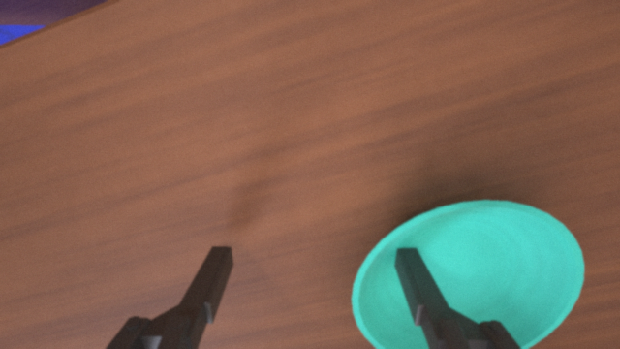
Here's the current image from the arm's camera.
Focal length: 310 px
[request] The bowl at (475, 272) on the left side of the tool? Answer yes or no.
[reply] No.
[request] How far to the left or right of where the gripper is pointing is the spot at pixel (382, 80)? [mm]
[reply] 26 mm to the right.
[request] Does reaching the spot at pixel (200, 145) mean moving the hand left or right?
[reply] Left.
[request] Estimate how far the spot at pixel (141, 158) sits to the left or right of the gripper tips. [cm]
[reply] 8 cm to the left.
